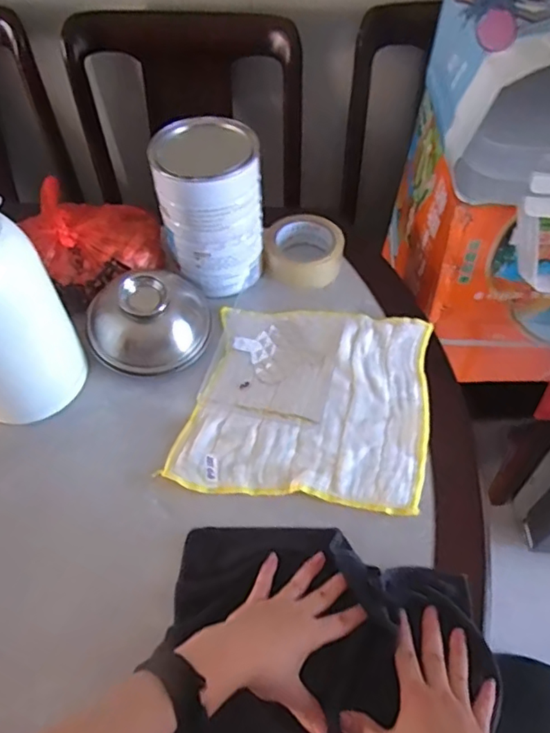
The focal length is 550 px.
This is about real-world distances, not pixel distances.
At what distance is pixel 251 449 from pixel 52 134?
855 millimetres

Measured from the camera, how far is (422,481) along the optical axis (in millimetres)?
578

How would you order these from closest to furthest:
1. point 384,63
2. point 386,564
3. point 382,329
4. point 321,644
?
point 321,644
point 386,564
point 382,329
point 384,63

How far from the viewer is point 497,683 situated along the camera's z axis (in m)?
0.472

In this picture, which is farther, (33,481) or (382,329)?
(382,329)

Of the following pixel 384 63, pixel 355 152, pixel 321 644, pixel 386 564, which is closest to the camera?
pixel 321 644

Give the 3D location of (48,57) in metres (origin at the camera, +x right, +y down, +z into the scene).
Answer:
(-0.393, -0.536, 0.963)

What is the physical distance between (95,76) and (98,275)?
1.664 ft

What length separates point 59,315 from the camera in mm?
589

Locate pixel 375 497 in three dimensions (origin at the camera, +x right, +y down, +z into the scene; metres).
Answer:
(0.103, 0.135, 0.570)

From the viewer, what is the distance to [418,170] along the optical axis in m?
0.881

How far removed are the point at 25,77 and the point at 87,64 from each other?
0.134m

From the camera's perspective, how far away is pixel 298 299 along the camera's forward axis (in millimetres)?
757

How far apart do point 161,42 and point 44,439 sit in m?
0.746

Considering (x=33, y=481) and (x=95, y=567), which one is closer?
(x=95, y=567)

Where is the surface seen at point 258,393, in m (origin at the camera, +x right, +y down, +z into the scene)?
(-0.019, 0.031, 0.650)

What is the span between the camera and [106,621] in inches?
19.91

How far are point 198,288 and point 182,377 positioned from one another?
134mm

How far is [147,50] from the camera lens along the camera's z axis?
0.987 metres

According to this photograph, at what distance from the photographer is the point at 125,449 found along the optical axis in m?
0.614

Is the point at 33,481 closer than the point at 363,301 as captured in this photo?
Yes

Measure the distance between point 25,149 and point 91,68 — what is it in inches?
9.67

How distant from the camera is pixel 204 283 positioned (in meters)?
0.719
